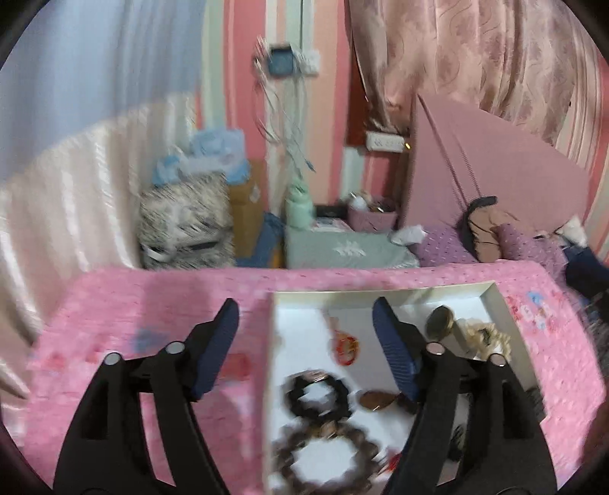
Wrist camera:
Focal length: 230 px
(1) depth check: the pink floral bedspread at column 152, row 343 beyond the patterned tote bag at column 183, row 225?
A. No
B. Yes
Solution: A
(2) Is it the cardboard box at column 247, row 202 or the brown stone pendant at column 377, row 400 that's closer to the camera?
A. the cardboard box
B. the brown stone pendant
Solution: B
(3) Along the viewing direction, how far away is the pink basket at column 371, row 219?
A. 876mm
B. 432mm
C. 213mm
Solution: A
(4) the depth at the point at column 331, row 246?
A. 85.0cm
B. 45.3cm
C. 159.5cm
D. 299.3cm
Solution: A
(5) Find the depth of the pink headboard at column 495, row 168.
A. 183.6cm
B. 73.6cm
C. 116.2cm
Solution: B
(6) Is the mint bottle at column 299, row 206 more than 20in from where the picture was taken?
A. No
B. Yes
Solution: B
